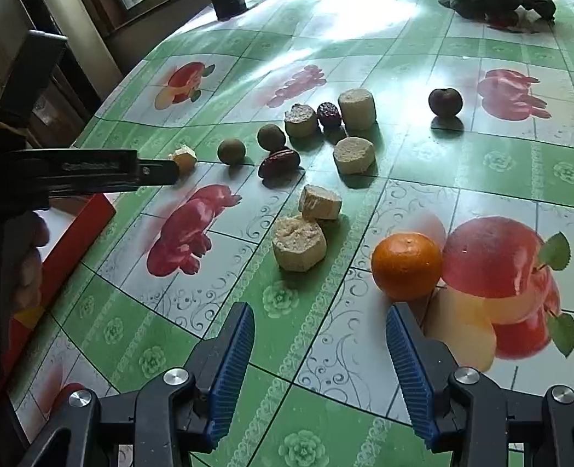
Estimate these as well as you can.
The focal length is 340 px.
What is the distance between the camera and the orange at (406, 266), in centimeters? About 13.9cm.
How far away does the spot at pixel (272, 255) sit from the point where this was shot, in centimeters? Maybe 20.3cm.
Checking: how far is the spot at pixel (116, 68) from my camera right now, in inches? 68.1in, roughly.
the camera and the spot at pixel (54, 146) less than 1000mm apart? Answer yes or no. No
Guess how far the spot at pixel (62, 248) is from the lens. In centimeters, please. 25.9cm, roughly.
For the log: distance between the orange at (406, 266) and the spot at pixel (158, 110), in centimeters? Around 40.2cm.
